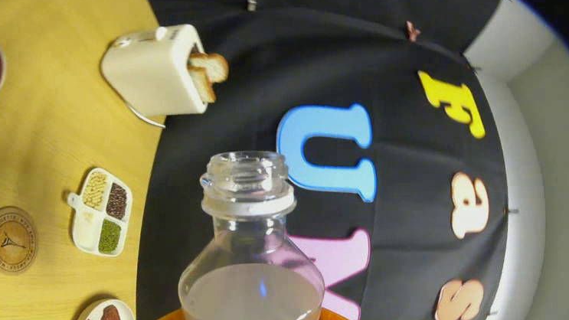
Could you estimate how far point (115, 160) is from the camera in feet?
1.432

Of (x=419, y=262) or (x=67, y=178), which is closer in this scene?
(x=67, y=178)

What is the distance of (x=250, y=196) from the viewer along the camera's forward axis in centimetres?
8.6

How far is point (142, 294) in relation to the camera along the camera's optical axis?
505mm

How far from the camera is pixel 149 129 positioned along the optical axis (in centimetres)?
60.6

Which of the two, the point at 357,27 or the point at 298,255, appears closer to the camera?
the point at 298,255

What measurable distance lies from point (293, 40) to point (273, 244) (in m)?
0.966

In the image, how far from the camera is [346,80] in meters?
0.821

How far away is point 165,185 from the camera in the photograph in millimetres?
632

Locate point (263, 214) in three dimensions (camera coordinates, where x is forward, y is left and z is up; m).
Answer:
(0.086, 0.007, -0.022)

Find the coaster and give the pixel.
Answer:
(9, 240)

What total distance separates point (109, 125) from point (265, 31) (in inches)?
28.44

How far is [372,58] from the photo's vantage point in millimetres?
866

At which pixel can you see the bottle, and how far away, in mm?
(252,277), 83 mm

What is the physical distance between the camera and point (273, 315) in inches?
2.92

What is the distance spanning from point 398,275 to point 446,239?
222 mm

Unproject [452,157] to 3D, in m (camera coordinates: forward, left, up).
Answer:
(0.759, -0.603, 0.042)

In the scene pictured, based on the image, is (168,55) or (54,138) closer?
(54,138)

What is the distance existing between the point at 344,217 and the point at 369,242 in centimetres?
10.8
